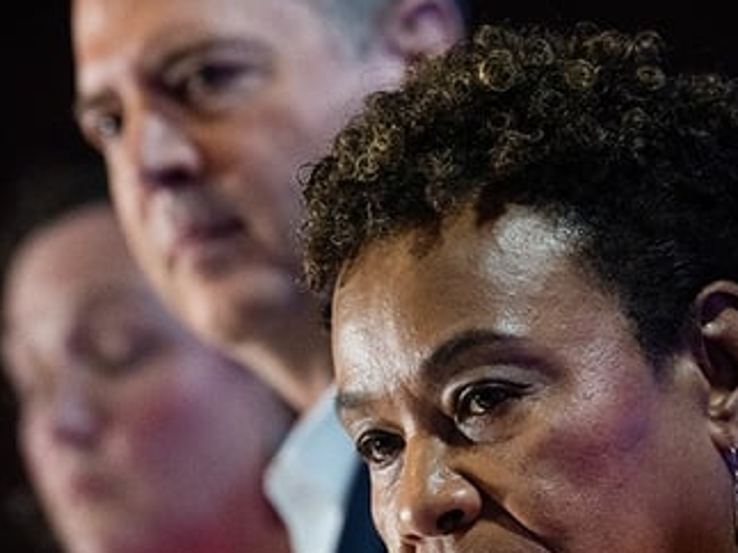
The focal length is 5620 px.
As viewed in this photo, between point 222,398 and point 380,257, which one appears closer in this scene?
point 380,257

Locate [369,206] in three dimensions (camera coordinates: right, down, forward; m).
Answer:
(0.00, -0.04, 3.50)

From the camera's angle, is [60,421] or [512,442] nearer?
[512,442]

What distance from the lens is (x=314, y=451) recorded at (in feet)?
18.6

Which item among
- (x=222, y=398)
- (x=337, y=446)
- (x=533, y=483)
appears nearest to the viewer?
(x=533, y=483)

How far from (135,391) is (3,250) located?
0.60 metres

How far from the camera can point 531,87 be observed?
3.50 meters

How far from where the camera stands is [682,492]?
3.31m

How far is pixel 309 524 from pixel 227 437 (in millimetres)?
1402

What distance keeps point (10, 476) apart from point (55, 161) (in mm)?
668

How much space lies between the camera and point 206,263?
5.67m

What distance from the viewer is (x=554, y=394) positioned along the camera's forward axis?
10.8ft

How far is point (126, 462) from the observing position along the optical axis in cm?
727

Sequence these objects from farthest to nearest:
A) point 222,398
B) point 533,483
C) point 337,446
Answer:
point 222,398
point 337,446
point 533,483

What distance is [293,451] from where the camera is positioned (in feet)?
18.7

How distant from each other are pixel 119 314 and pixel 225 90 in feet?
5.37

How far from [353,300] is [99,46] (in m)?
2.49

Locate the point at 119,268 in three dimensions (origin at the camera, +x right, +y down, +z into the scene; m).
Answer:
(-0.33, -0.01, 7.36)

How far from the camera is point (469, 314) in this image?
331 cm

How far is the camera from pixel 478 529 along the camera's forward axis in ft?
10.8

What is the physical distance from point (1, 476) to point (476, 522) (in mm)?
5875

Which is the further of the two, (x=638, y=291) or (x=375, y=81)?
(x=375, y=81)

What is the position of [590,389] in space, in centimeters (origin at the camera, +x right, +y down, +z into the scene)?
(13, 7, 328)
